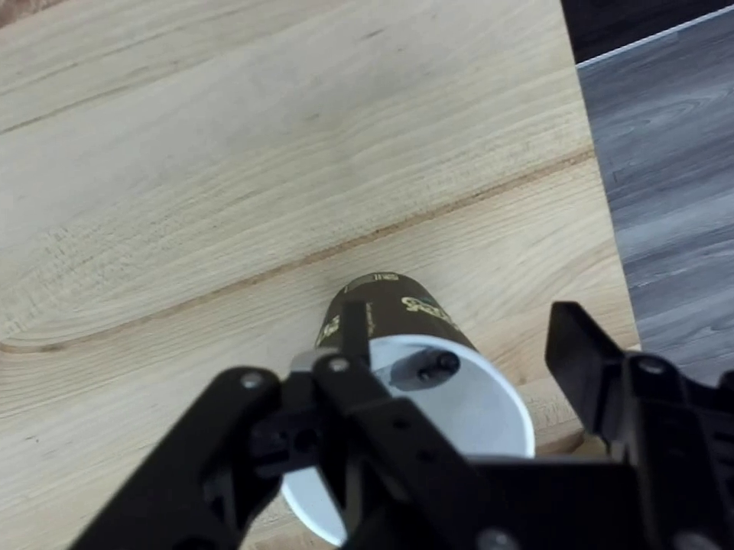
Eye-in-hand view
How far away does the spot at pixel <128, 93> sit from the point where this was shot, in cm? approximately 25.1 cm
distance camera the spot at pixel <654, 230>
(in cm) approximately 121.9 cm
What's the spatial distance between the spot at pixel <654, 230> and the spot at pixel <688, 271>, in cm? approximately 13.3 cm
